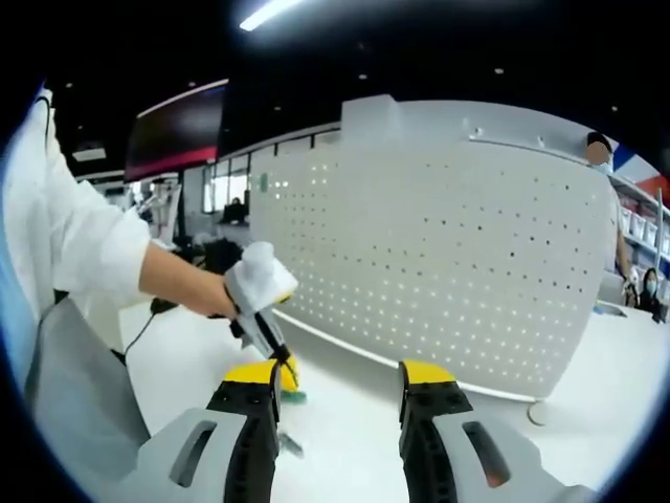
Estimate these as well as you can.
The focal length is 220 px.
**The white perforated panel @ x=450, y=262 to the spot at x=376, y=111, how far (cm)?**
The distance from the white perforated panel @ x=450, y=262 to the spot at x=376, y=111 is 292.4 cm.

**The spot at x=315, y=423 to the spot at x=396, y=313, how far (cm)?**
The distance from the spot at x=315, y=423 to the spot at x=396, y=313 is 20.7 cm.

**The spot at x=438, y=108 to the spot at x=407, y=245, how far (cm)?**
The distance from the spot at x=438, y=108 to the spot at x=407, y=245 is 283.8 cm.

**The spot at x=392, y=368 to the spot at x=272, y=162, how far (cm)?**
The distance from the spot at x=392, y=368 to the spot at x=272, y=162 is 47.8 cm.

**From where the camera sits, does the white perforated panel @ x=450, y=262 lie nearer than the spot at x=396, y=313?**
Yes.

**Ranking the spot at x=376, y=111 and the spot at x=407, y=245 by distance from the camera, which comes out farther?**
From the camera's viewpoint, the farther of the spot at x=376, y=111 and the spot at x=407, y=245 is the spot at x=376, y=111.

